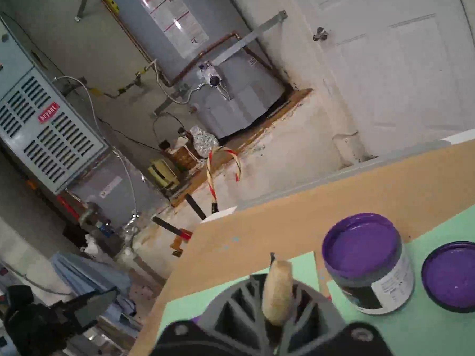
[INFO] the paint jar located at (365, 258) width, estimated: 65 millimetres
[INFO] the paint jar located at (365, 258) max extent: 98 millimetres
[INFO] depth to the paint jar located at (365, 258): 225 millimetres
